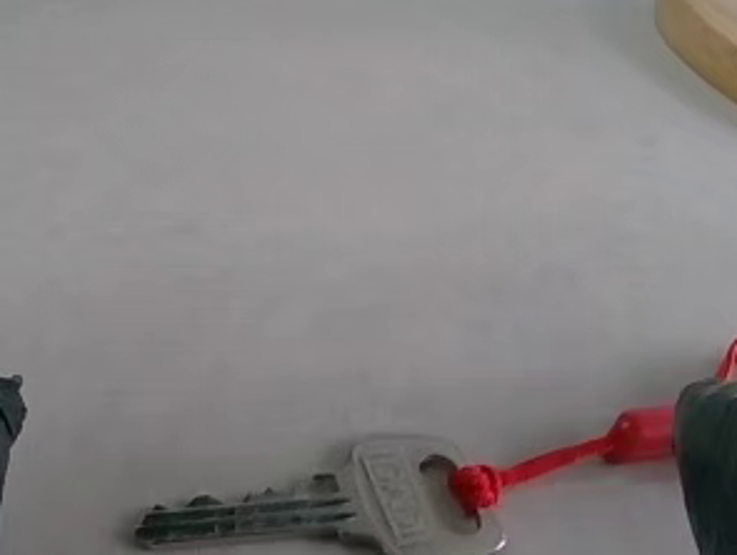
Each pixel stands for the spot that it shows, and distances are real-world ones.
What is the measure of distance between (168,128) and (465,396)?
8.9cm

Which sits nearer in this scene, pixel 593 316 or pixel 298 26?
pixel 593 316

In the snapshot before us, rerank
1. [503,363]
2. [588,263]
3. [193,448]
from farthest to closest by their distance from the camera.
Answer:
[588,263] → [503,363] → [193,448]

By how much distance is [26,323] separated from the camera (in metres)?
0.155

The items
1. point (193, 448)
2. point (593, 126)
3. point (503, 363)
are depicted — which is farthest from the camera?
point (593, 126)

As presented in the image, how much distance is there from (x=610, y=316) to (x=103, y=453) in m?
0.100

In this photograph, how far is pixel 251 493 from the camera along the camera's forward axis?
140mm

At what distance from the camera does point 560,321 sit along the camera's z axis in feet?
0.613

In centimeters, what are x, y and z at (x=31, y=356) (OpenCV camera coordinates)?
(-5.3, 1.2, 15.0)

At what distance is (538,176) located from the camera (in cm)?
22.7

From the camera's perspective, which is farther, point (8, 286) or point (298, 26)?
point (298, 26)

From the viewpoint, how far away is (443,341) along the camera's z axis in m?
0.175

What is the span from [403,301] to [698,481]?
0.085m

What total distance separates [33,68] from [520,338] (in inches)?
4.77

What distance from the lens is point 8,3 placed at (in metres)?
0.233

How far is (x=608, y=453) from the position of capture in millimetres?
160

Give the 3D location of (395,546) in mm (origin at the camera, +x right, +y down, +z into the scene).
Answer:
(4, 37, 136)

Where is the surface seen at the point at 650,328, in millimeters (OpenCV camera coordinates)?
(52, 10, 191)

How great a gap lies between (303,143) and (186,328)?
66 millimetres

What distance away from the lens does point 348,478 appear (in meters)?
0.144

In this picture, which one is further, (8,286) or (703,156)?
(703,156)

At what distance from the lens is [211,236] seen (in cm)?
18.3

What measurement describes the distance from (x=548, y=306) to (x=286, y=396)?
0.059 m
